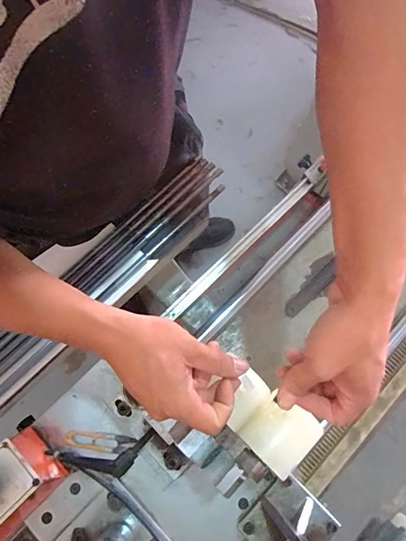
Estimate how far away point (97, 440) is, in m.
0.56
